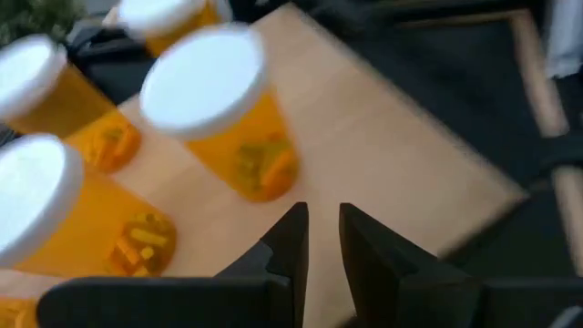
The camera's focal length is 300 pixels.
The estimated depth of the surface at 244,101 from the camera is 0.09 m.
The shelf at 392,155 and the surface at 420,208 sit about 0.03 m from each other.
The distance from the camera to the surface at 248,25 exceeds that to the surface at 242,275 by 0.38 m.
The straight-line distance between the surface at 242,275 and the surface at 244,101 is 0.05 m.
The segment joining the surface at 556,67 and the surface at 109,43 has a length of 0.67 m.
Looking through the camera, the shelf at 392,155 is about 0.14 m away.
